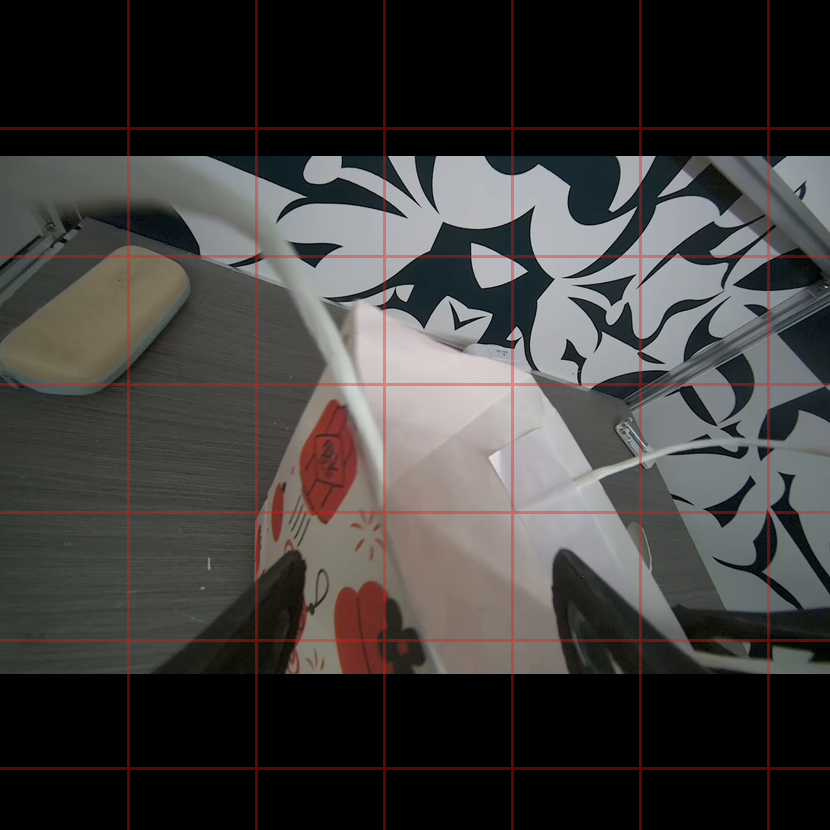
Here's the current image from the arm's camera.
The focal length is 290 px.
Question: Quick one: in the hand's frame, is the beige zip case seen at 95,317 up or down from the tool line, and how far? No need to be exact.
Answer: Just 30 millimetres up.

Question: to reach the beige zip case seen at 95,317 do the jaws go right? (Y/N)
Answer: N

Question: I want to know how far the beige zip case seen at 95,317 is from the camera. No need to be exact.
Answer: It's roughly 284 millimetres from the lens.

